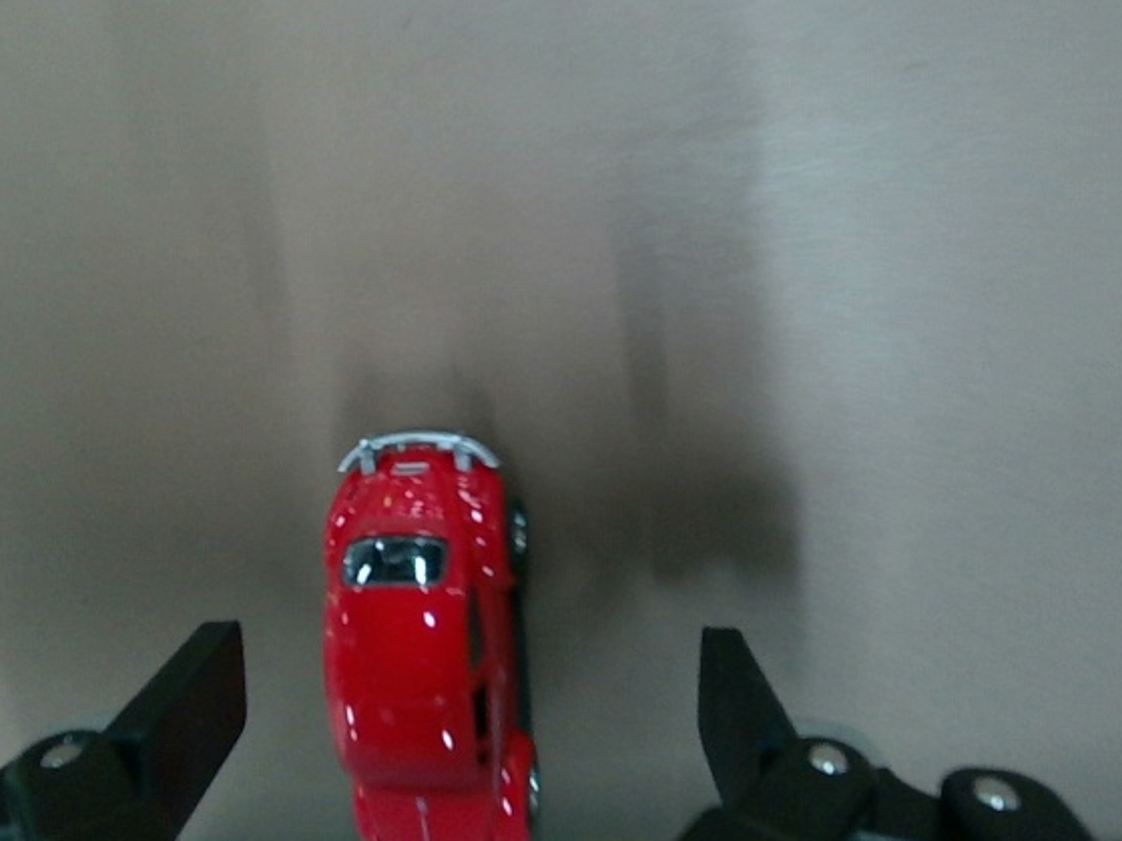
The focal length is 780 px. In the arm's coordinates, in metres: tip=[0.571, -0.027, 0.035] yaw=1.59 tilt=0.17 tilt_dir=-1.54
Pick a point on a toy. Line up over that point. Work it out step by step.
Toy: pixel (416, 651)
Going straight down, the gripper lands at: (479, 647)
Gap right in the picture ~ -0.011 m
Gap up in the picture ~ 0.003 m
Picture right, in the arm's axes = (cos(yaw), sin(yaw)) = (cos(1.59), sin(1.59)) = (-0.019, 1.000)
Picture up, in the arm's axes = (-sin(yaw), cos(yaw)) = (-1.000, -0.019)
Move = gap right * picture right + gap up * picture up = -0.011 * (-0.019, 1.000) + 0.003 * (-1.000, -0.019) = (-0.003, -0.011) m
Goal = tip + move = (0.571, -0.027) + (-0.003, -0.011) = (0.568, -0.038) m
Distance to move = sqrt((-0.003)**2 + (-0.011)**2) = 0.011 m
Lined up before the move (within 0.02 m)? 0.011 < 0.02, so yes
